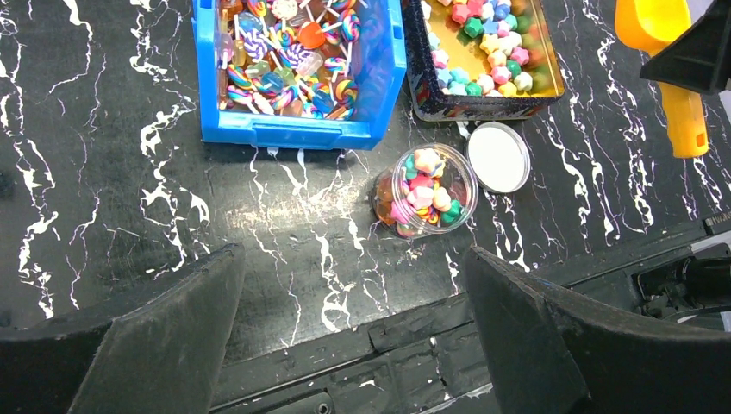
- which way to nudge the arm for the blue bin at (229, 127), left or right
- left
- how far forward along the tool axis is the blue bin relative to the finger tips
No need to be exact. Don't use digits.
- six inches
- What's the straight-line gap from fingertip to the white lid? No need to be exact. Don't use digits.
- fourteen inches
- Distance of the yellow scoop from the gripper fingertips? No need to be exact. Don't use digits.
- sixteen inches
